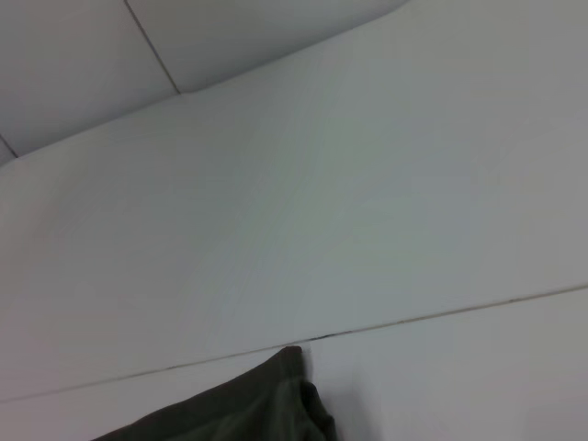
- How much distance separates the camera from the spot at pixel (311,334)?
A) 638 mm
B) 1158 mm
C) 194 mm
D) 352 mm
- D)
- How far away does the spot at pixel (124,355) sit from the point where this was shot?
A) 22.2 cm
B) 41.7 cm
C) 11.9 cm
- B)
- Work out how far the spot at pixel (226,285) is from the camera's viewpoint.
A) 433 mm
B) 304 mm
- A)
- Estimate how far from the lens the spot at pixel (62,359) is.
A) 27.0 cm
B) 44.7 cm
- B)
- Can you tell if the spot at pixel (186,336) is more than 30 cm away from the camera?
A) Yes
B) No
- A)
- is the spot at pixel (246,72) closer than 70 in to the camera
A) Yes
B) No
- A)
